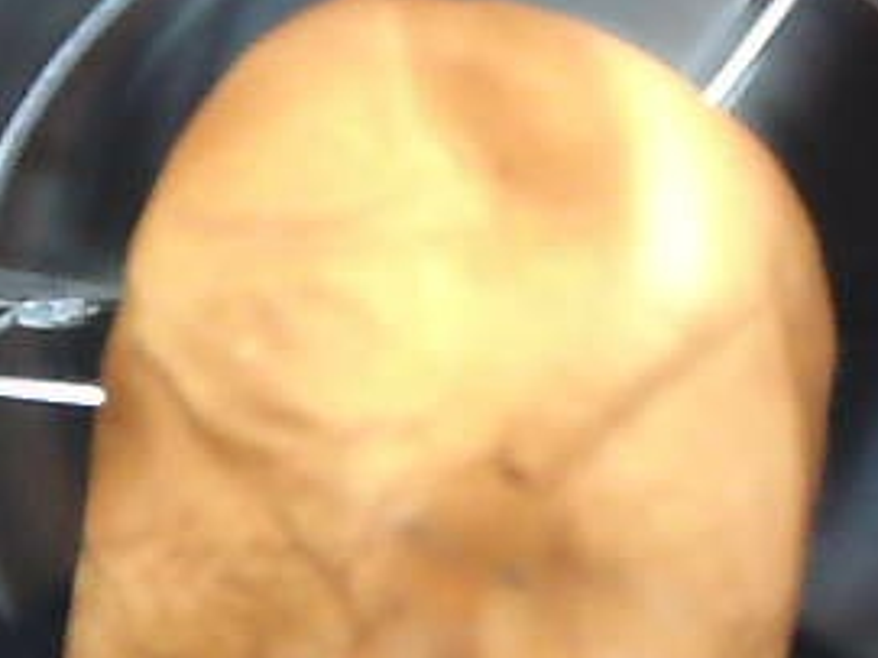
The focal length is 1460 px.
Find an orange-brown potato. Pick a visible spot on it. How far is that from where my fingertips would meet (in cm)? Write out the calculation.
Where the fingertips would meet: at (397, 618), depth ~ 12.3 cm
Orange-brown potato: at (461, 565), depth ~ 8.9 cm
Forward = object depth - fingertip depth = 8.9 - 12.3 = -3.4 cm
Right of the fingertips ~ 0.4 cm
Down from the fingertips ~ -1.1 cm
Straight-line distance = sqrt(forward**2 + right**2 + down**2) = sqrt((-3.4)**2 + 0.4**2 + (-1.1)**2) = 3.6 cm
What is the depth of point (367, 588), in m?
0.090
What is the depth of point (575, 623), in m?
0.088
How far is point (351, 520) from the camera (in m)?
0.091
